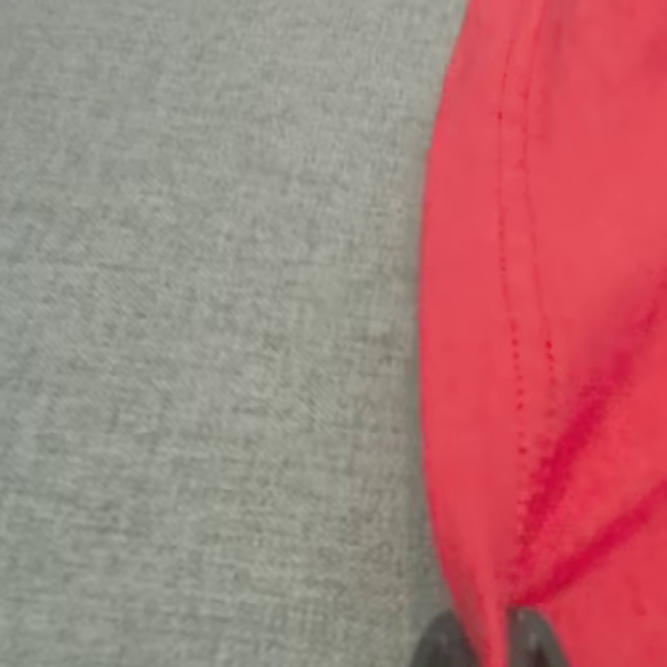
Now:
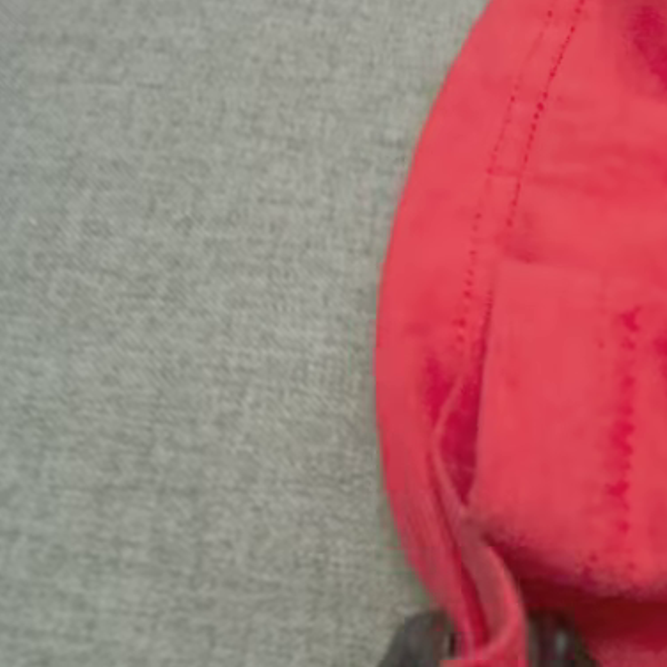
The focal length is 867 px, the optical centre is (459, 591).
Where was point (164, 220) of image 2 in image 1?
[127, 434]
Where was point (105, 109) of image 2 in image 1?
[63, 294]
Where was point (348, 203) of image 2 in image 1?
[329, 412]
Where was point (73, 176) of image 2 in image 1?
[27, 377]
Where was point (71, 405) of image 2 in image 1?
[22, 666]
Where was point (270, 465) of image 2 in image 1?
out of view
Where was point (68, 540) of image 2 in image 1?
out of view
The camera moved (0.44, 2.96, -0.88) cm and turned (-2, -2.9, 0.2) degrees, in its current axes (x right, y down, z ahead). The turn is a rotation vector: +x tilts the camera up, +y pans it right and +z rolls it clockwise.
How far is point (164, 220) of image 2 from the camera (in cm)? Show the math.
Match in image 1: (127, 434)
Lens distortion: small
Corrected for the turn = (127, 434) rotated by (2, 2.9, -0.2) degrees = (174, 407)
Shift in y = 407 - 220 = 187 px
Pixels from centre = 407 - 591 = -184 px
Depth = (focal length · move down - pixels from centre · move ahead) / shift = (867 · 2.96 - (-184) · (-0.88)) / 187 = (2566.32 - 161.92) / 187 = 2404.4 / 187 = 12.9 cm
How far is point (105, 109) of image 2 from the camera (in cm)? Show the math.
Match in image 1: (63, 294)
Lens distortion: too large to triangulate
Estimated depth ≈ 13.9 cm
